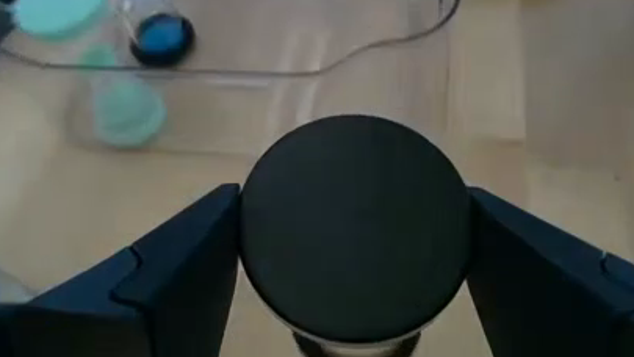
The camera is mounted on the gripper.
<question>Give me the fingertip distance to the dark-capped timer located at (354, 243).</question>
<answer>16 mm</answer>
